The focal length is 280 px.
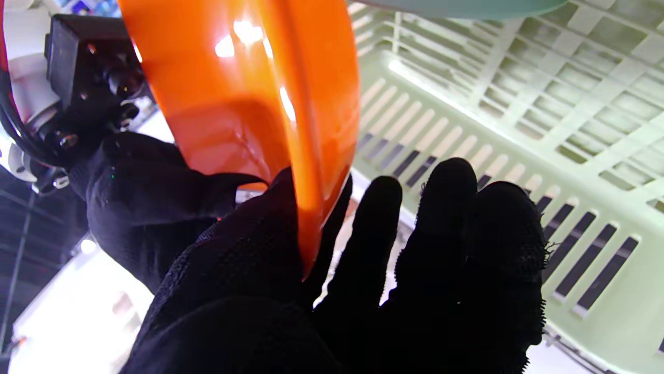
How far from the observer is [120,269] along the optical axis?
830 mm

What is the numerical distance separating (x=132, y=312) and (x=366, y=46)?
0.864 m

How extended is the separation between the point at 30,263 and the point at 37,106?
3.578 meters

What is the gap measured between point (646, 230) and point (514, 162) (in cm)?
13.2

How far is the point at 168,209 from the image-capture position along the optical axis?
133 mm

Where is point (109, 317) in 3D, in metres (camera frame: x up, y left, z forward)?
(-0.347, 0.593, 0.781)

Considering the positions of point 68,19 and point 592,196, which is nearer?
point 68,19

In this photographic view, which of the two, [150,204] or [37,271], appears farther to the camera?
[37,271]

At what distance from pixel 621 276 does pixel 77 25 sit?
17.88 inches

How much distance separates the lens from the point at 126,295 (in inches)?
31.01

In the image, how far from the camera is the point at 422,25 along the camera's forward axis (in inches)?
12.08

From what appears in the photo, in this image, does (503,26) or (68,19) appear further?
(503,26)

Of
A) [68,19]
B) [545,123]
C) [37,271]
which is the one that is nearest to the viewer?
[68,19]

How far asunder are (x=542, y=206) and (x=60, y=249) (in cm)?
397.4

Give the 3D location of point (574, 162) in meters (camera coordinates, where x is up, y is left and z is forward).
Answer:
(0.031, -0.264, 0.294)

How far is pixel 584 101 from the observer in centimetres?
24.2

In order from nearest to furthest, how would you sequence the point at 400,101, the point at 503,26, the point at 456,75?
1. the point at 503,26
2. the point at 456,75
3. the point at 400,101

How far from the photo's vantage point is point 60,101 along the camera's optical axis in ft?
0.481

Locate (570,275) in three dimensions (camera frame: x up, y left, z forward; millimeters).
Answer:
(-83, -250, 282)

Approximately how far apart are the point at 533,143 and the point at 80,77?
1.284 ft

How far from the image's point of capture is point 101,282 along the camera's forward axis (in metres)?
0.836

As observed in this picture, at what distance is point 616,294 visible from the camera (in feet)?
0.866

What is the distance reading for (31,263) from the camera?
257.2cm
